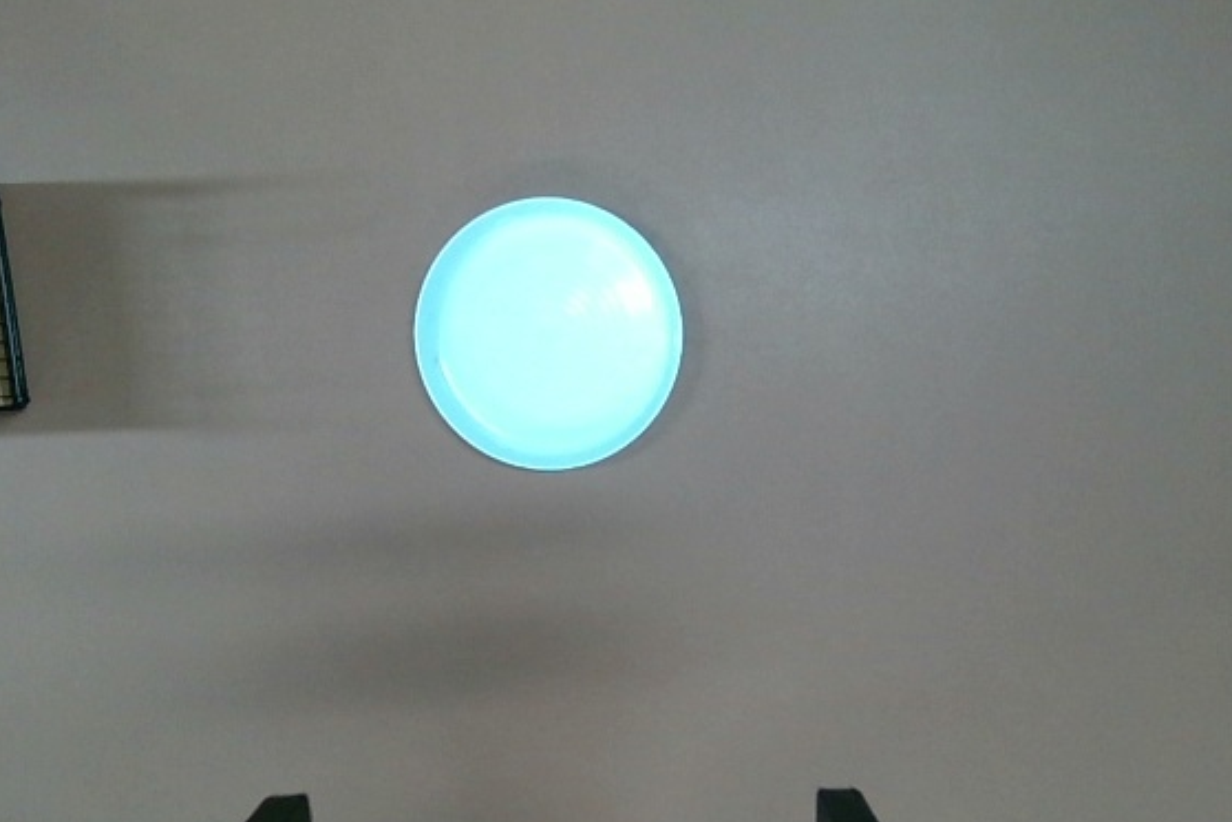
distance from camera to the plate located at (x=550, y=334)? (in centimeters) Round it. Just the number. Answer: 60
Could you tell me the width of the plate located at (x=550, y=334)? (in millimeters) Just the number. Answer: 189
